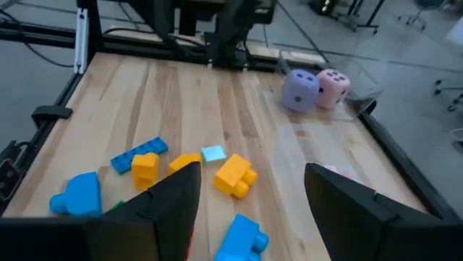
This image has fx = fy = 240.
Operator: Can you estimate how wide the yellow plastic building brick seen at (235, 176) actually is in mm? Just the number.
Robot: 57
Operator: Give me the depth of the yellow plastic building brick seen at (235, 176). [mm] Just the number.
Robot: 397
